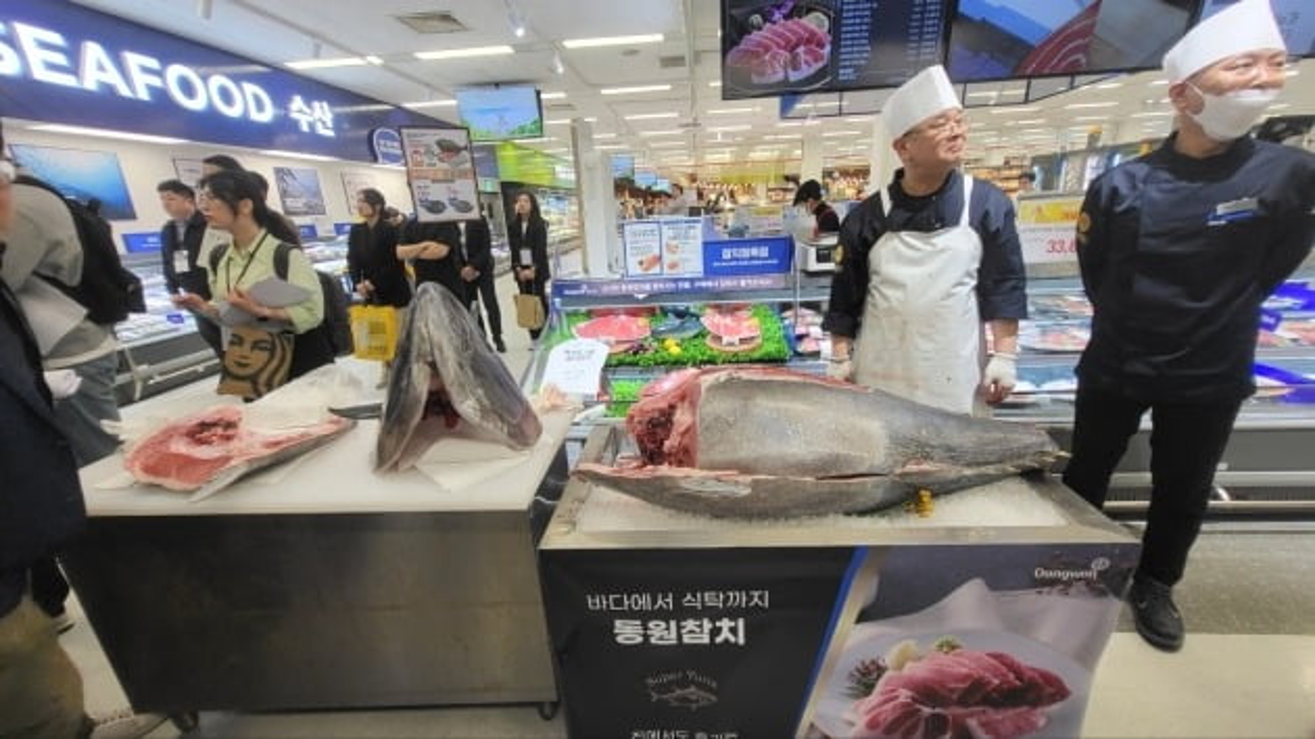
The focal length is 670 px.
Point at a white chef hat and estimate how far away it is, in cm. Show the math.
Location: (919, 101)
Edges: (886, 124), (948, 78)
Span in pixels = sqrt((948 - 886)^2 + (124 - 78)^2) = 77 px
Actual span ≈ 20.6 cm
Distance = focal length * actual span / span in pixels = 670 * 20.6 / 77 = 179.2 cm
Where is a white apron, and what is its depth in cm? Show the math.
Location: (923, 316)
Edges: (919, 401), (965, 178)
Span in pixels = sqrt((965 - 919)^2 + (401 - 178)^2) = 228 px
Actual span ≈ 64.6 cm
Distance = focal length * actual span / span in pixels = 670 * 64.6 / 228 = 189.8 cm
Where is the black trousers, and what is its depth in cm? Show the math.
Location: (1169, 466)
Edges: (1115, 393), (1186, 564)
Span in pixels = sqrt((1186 - 1115)^2 + (564 - 393)^2) = 185 px
Actual span ≈ 54.6 cm
Distance = focal length * actual span / span in pixels = 670 * 54.6 / 185 = 197.7 cm
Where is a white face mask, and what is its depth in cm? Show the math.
Location: (1232, 111)
Edges: (1197, 122), (1276, 97)
Span in pixels = sqrt((1276 - 1197)^2 + (122 - 97)^2) = 83 px
Actual span ≈ 20.2 cm
Distance = focal length * actual span / span in pixels = 670 * 20.2 / 83 = 163.1 cm
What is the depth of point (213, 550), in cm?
163.0
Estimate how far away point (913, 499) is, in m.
1.326
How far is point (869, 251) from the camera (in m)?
1.982
